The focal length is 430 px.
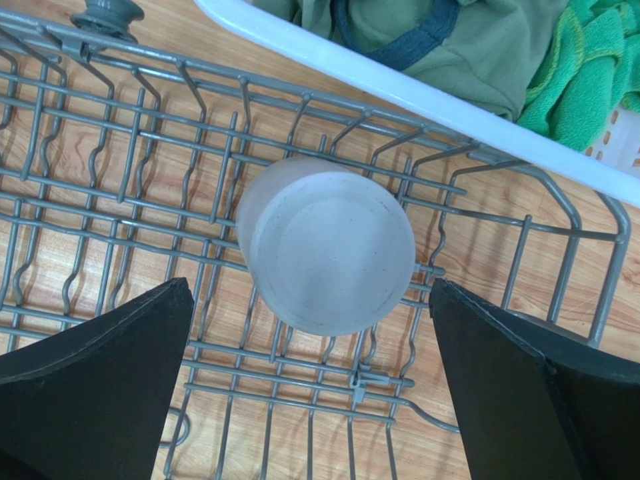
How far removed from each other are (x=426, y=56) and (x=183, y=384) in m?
0.259

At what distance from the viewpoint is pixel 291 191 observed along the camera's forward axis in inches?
5.88

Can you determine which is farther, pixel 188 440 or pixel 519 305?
pixel 519 305

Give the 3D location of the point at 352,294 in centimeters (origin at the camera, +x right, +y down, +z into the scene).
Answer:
(1.2, 2.0, 15.6)

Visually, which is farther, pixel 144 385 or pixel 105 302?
pixel 105 302

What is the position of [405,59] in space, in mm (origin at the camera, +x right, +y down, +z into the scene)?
(46, -98, 233)

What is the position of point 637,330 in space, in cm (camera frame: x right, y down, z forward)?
(25.5, 7.3, 34.7)

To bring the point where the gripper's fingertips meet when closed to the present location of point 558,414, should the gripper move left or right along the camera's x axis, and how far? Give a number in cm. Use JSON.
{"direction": "right", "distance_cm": 4.3}

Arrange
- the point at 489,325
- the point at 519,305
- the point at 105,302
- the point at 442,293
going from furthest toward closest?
the point at 519,305, the point at 105,302, the point at 442,293, the point at 489,325

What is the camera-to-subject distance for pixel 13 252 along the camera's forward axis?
26.6cm

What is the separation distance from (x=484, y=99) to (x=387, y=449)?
25.2cm

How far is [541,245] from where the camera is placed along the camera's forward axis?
32.7 centimetres

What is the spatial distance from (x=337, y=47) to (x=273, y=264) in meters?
0.102

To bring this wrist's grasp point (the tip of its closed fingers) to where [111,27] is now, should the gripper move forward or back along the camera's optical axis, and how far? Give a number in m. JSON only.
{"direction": "forward", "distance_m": 0.039}

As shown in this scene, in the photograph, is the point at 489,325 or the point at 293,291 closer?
the point at 489,325

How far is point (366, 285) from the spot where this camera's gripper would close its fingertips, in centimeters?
2.1

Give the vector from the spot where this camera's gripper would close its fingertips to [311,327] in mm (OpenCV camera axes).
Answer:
(0, 15, 7)

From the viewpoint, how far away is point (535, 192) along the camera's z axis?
1.054 ft

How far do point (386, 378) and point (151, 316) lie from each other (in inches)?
8.77

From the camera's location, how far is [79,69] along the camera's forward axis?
266 mm

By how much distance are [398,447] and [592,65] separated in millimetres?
285

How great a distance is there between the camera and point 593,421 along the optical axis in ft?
0.207

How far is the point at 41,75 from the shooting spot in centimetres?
25.6

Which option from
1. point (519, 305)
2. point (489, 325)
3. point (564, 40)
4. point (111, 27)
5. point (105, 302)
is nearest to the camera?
point (489, 325)

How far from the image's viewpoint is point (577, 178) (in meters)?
0.211

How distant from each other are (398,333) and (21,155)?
0.913 feet

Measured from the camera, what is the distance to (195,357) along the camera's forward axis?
0.290 metres
